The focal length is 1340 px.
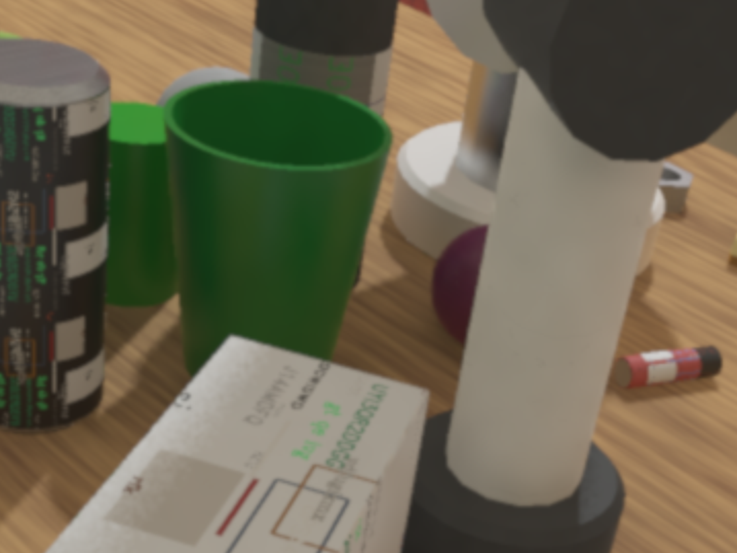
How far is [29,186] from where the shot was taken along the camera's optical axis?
1.474 feet

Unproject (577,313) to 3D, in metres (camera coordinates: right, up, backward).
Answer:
(0.064, -0.011, -0.406)

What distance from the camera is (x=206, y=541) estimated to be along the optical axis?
1.081 feet

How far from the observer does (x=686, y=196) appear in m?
0.766

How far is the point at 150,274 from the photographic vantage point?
23.08 inches

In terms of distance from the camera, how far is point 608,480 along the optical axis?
18.07 inches

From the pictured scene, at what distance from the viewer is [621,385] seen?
58.3 centimetres

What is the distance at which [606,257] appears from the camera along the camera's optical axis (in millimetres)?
399

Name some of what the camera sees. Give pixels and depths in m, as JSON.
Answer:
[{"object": "battery", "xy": [668, 366], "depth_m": 0.583}, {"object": "cup", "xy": [265, 218], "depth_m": 0.488}]

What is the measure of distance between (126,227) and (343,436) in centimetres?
22.6

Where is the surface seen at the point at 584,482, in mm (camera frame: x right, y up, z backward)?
(75, -71, -456)

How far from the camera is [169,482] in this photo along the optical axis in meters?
0.349
